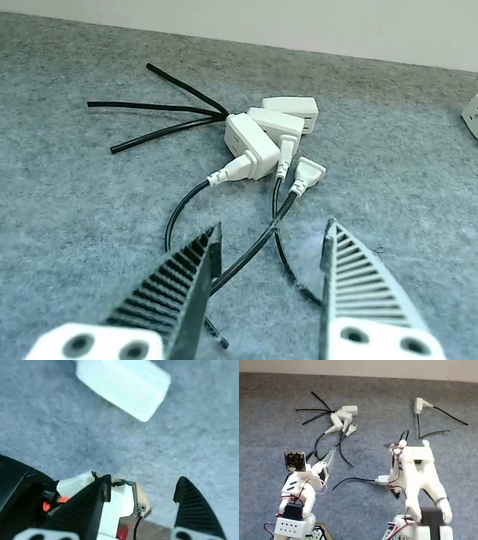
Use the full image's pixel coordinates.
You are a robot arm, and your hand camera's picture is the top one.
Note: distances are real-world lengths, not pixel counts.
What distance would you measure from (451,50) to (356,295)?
47.1cm

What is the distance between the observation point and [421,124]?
34.9 centimetres

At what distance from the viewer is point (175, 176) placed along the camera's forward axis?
0.820 feet

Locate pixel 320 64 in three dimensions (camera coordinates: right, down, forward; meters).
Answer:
(0.098, -0.139, 0.406)

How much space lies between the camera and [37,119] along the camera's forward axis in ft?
0.881

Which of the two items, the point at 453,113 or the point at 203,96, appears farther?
the point at 453,113

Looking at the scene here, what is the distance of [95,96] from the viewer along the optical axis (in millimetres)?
299

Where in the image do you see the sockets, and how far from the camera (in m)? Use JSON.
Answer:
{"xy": [270, 127], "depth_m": 0.264}

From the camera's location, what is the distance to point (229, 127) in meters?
0.260

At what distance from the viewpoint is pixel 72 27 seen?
14.75 inches

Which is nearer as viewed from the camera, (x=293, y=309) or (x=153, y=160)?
(x=293, y=309)

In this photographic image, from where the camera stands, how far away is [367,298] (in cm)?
8.5

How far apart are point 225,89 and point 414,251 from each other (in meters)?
0.222

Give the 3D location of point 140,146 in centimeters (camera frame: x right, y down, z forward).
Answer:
(-7.8, -2.7, 26.6)

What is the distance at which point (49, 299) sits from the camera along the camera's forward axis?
0.586 ft

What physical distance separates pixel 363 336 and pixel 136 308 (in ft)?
0.180

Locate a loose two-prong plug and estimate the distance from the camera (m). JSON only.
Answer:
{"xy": [309, 171], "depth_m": 0.259}

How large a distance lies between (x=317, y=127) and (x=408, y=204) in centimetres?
10.4

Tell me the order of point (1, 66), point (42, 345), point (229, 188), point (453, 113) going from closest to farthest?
point (42, 345)
point (229, 188)
point (1, 66)
point (453, 113)
